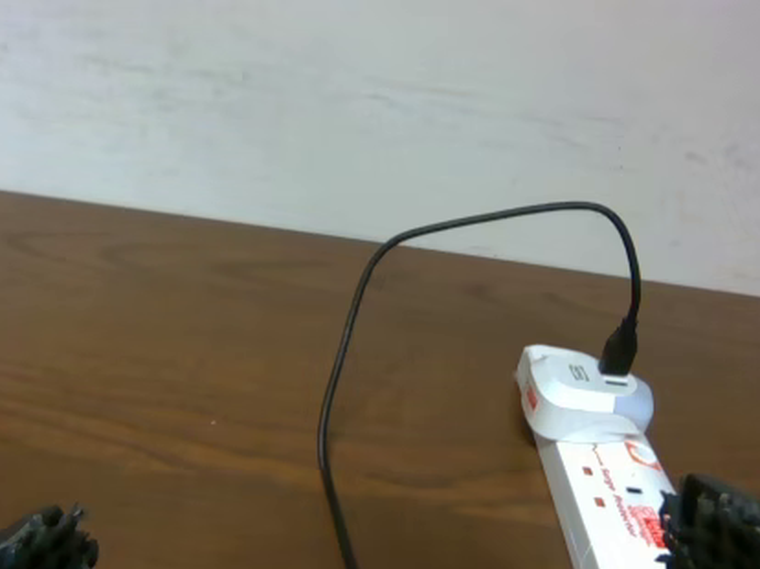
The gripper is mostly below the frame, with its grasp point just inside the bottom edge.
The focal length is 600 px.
How far from the camera would you say the black plug seen at (621, 345) is? A rough figure will do.
About 34 cm
How far apart sideways are the gripper tips and the black plug seen at (621, 345), and in what direction? A rough figure will do.
Right: 15 cm
How much left-right adjustment before the fingers are lined up with the white socket seen at (608, 505)? A rough figure will do.
Right: 13 cm
